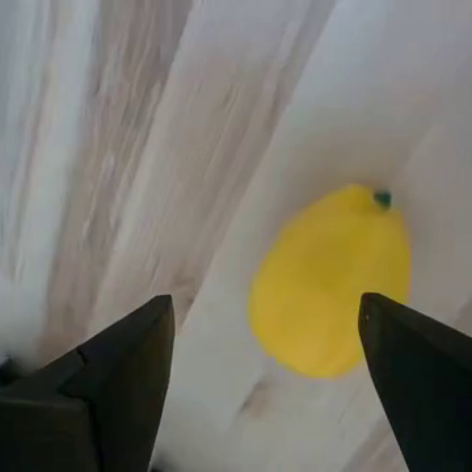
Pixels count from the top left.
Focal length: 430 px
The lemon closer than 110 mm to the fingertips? yes
